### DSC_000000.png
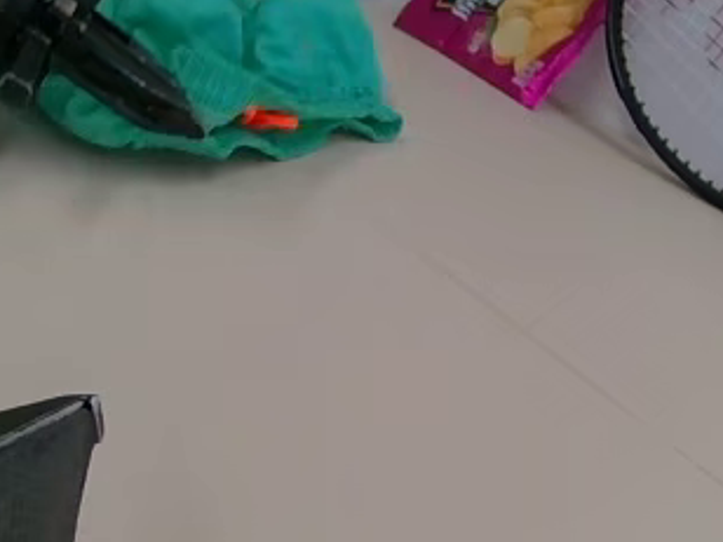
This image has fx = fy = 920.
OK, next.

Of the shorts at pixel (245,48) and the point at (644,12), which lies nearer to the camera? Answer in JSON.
{"answer": "shorts at pixel (245,48)"}

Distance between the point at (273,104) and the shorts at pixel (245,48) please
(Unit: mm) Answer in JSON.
{"answer_mm": 63}

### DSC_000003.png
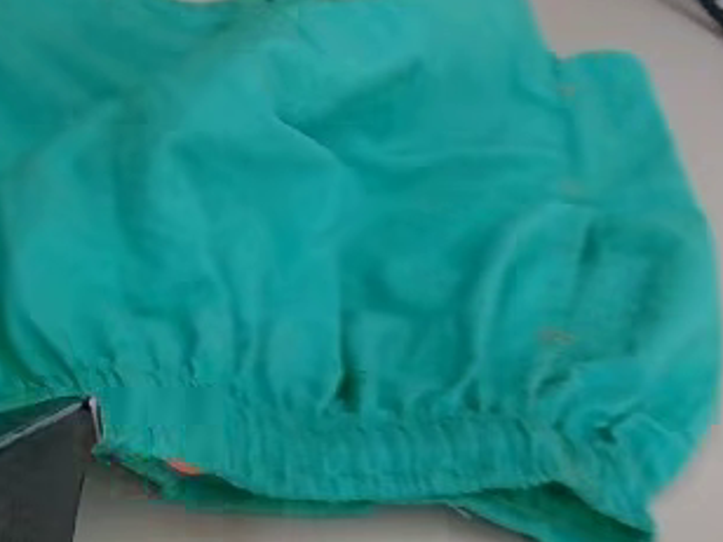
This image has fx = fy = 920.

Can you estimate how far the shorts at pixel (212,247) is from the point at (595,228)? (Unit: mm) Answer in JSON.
{"answer_mm": 152}

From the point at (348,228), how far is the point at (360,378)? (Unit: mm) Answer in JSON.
{"answer_mm": 59}

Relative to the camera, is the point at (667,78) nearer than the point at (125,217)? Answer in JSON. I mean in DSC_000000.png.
{"answer": false}

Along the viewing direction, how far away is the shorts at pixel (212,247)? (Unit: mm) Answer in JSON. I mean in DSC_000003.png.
{"answer_mm": 238}

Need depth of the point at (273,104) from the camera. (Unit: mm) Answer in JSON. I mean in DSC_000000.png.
{"answer_mm": 527}

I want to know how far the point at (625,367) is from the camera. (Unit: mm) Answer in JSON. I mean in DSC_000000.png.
{"answer_mm": 417}

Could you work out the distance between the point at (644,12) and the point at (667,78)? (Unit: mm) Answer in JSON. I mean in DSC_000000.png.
{"answer_mm": 59}

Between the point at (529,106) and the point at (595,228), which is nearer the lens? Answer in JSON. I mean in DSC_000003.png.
{"answer": "point at (595,228)"}

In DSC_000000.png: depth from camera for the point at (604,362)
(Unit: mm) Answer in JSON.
{"answer_mm": 415}

